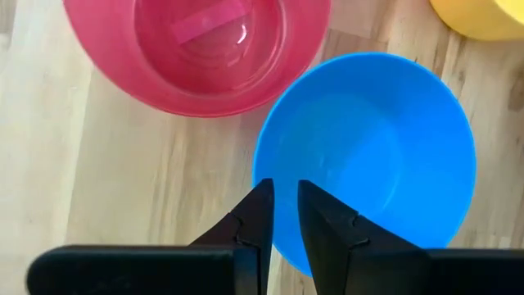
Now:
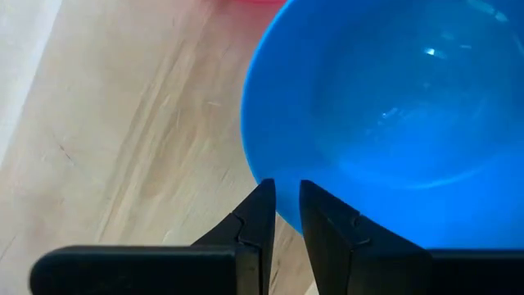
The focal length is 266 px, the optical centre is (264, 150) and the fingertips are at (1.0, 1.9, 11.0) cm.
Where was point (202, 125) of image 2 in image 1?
[206, 189]
